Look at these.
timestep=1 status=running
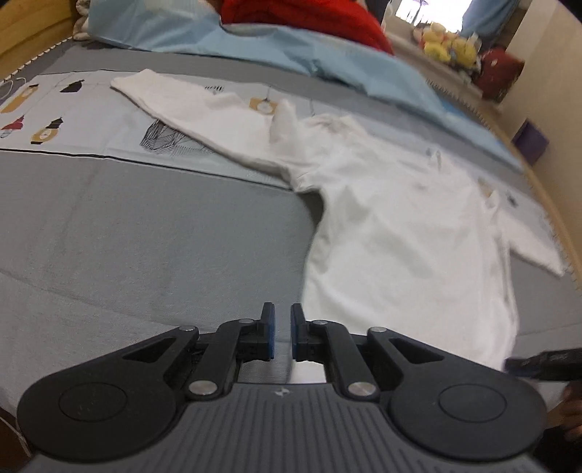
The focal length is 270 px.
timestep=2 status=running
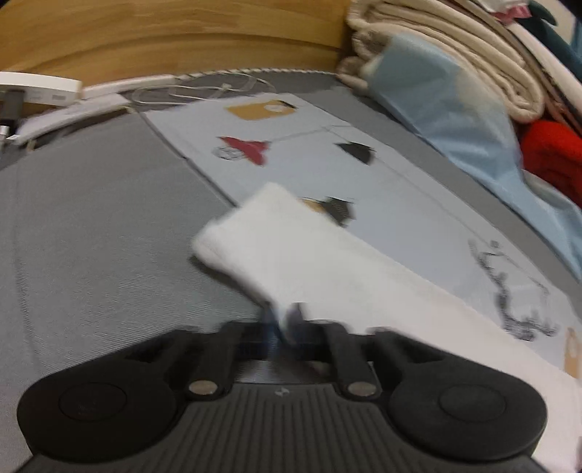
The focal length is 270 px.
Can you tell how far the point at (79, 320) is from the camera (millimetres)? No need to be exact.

135 millimeters or so.

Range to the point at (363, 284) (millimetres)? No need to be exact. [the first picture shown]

Around 288 millimeters.

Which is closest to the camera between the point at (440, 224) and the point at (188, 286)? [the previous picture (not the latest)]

Going with the point at (188, 286).

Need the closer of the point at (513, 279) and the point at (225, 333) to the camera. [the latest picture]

The point at (225, 333) is in front.

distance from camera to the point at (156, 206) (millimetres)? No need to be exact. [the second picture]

218 millimeters or so.

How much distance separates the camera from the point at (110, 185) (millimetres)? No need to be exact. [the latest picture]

The depth is 224 millimeters.

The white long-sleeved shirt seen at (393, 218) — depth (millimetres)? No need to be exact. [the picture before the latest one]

Around 362 millimeters.

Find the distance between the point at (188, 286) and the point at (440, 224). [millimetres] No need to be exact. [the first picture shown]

Somewhere around 391 millimeters.

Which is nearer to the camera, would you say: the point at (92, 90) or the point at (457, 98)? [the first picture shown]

The point at (92, 90) is closer.

